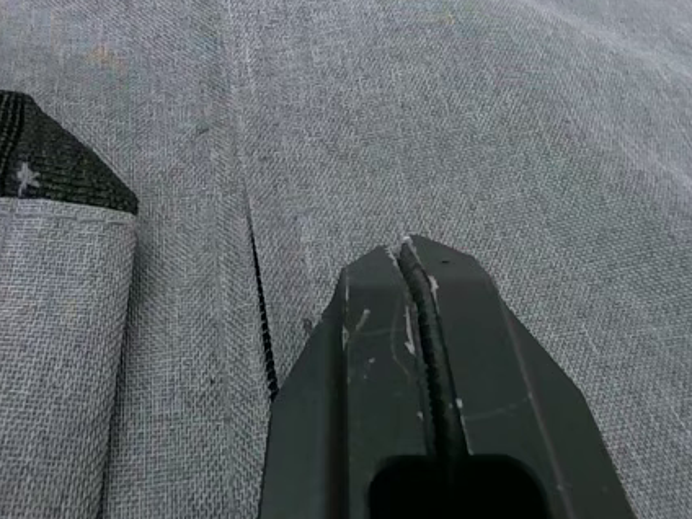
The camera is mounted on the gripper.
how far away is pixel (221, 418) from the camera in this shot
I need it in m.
Approx. 0.087 m
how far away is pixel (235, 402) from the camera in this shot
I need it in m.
Approx. 0.088 m
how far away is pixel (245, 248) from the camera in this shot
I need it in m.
Approx. 0.103 m
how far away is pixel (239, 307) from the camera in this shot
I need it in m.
Approx. 0.097 m
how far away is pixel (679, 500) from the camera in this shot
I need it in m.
Approx. 0.086 m
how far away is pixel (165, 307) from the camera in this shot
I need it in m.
Approx. 0.095 m
